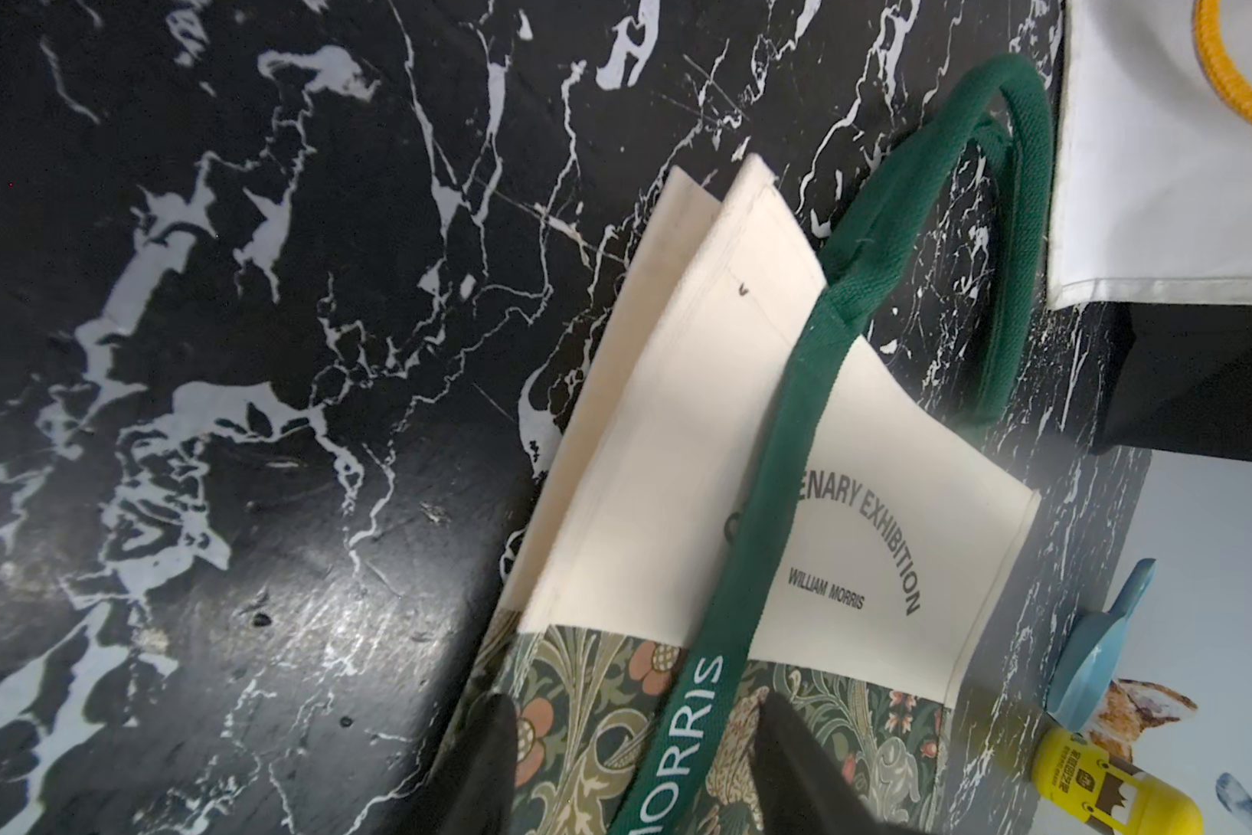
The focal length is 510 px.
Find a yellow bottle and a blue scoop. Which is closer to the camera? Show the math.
Yellow bottle: pixel (1143, 813), depth ≈ 48.7 cm
Blue scoop: pixel (1097, 637), depth ≈ 54.4 cm
Comparison: 48.7 < 54.4
Answer: yellow bottle
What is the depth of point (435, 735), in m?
0.16
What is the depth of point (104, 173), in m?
0.10
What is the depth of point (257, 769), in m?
0.13
